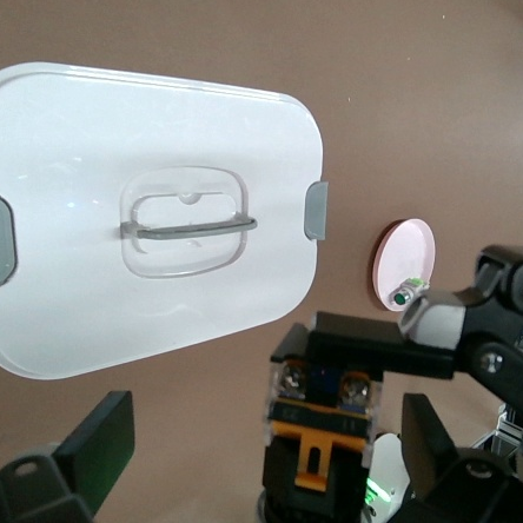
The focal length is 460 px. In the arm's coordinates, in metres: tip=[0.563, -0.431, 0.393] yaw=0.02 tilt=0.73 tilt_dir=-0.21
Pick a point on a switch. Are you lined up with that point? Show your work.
Switch: at (322, 435)
Spot straight below the gripper: (267, 417)
Gap right in the picture ≈ 0.010 m
Gap up in the picture ≈ -0.002 m
Picture right, in the arm's axes = (cos(yaw), sin(yaw)) = (cos(0.02), sin(0.02)) = (1.000, 0.020)
Picture up, in the arm's axes = (-sin(yaw), cos(yaw)) = (-0.020, 1.000)
Move = gap right · picture right + gap up · picture up = 0.010 · (1.000, 0.020) + (-0.002) · (-0.020, 1.000) = (0.010, -0.002) m
Target = tip + move = (0.563, -0.431) + (0.010, -0.002) = (0.573, -0.433) m
Length of the move = √(0.010² + (-0.002)²) = 0.010 m
Lined up (within 0.02 m)? 0.010 < 0.02, so yes
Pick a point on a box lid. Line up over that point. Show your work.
Box lid: at (140, 218)
Spot straight below the gripper: (267, 417)
Gap right in the picture ≈ 0.060 m (measured parallel to the ground, though from here the point appears left of the landing spot)
Gap up in the picture ≈ 0.034 m
Picture right, in the arm's axes = (cos(yaw), sin(yaw)) = (cos(0.02), sin(0.02)) = (1.000, 0.020)
Picture up, in the arm's axes = (-sin(yaw), cos(yaw)) = (-0.020, 1.000)
Move = gap right · picture right + gap up · picture up = 0.060 · (1.000, 0.020) + 0.034 · (-0.020, 1.000) = (0.059, 0.035) m
Target = tip + move = (0.563, -0.431) + (0.059, 0.035) = (0.622, -0.396) m
Length of the move = √(0.059² + 0.035²) = 0.069 m
Lined up to begin with (within 0.02 m)? 0.069 ≥ 0.02, so no
